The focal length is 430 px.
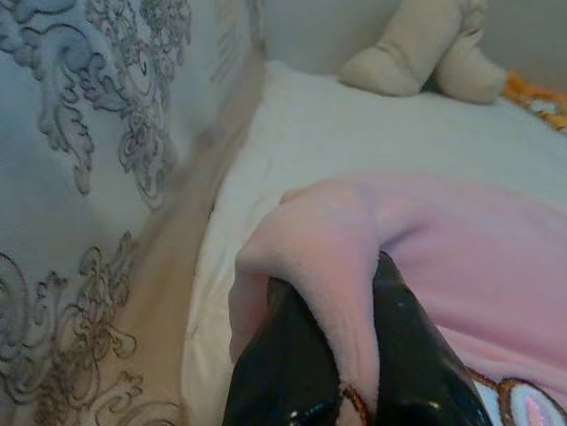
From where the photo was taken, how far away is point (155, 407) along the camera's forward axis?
31.4 centimetres

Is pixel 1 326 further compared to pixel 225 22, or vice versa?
pixel 225 22

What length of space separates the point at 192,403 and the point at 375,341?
1.036 feet

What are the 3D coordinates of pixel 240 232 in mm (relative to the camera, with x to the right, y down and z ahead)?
(-53, 25, 540)

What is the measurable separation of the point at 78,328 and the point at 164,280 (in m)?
0.141

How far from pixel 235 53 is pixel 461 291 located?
87.7 cm

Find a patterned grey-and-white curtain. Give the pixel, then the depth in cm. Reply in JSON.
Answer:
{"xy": [59, 134], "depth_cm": 26.2}

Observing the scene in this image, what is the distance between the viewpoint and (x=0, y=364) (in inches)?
8.48

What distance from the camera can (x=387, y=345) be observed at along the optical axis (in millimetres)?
60

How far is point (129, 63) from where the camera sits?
0.362 meters

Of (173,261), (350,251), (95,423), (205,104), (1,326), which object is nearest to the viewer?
(350,251)

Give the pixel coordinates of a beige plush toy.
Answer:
(421,43)

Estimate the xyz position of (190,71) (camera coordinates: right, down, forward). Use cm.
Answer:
(-11.8, -18.0, 55.5)

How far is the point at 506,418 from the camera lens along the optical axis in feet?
0.282

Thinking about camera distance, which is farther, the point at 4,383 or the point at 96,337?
the point at 96,337

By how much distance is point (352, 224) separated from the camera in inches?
3.36

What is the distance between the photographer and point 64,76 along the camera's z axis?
0.269 metres

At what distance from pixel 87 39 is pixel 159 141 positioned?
14.6 cm

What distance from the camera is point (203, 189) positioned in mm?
604
